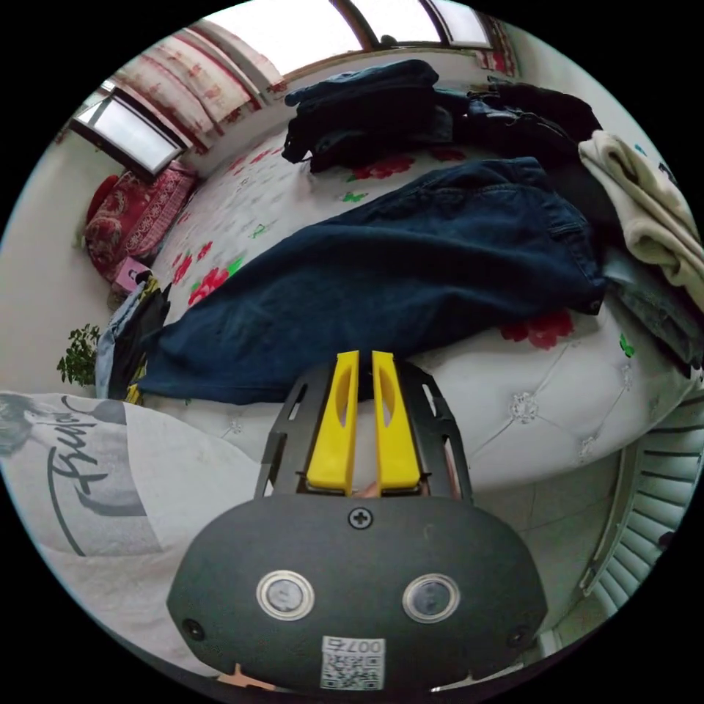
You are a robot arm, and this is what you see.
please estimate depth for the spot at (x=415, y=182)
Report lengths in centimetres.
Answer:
25.1 centimeters
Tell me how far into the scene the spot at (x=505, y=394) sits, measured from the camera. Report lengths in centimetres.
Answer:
19.2 centimeters
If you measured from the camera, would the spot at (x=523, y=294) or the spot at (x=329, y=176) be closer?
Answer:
the spot at (x=523, y=294)
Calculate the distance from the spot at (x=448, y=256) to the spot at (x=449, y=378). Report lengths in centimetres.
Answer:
13.5 centimeters
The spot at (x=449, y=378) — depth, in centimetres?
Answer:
21.8 centimeters
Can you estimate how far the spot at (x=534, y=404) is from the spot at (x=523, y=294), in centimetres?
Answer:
12.4 centimeters
